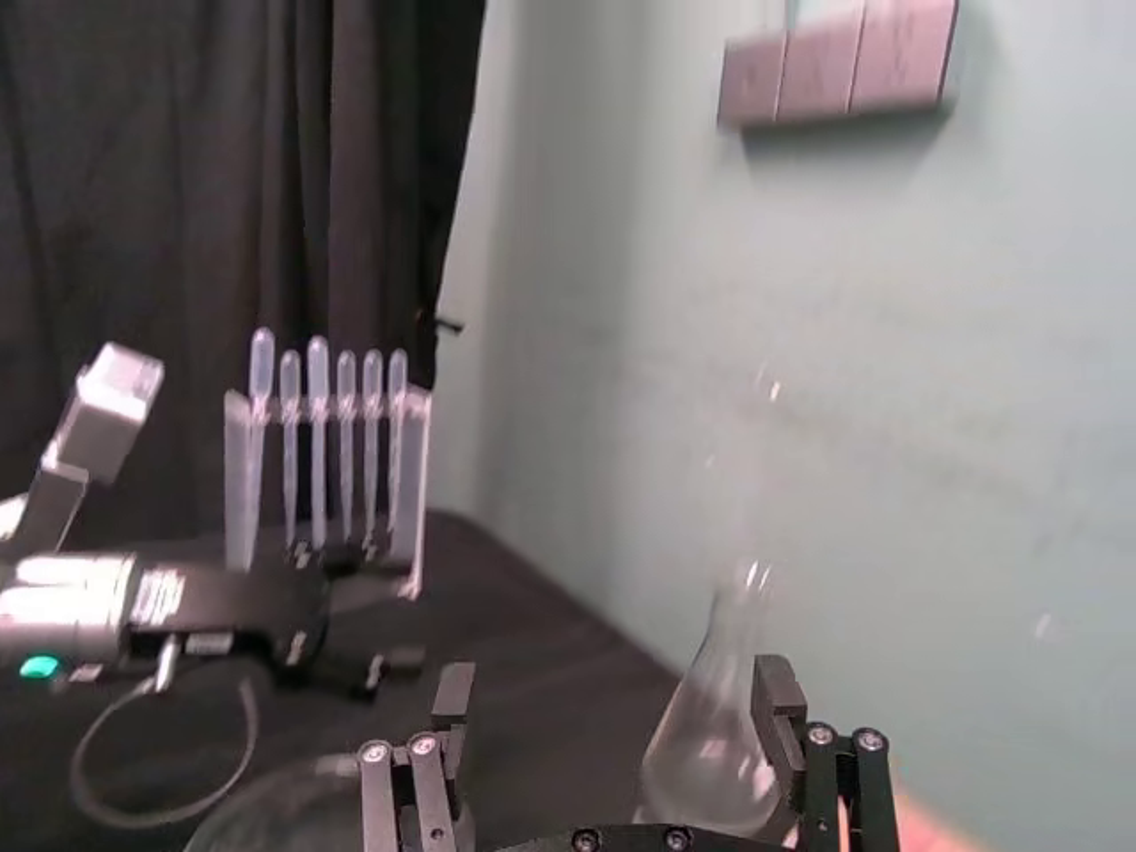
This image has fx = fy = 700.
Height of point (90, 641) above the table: 4 in
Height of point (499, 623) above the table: 0 in
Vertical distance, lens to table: 12 in
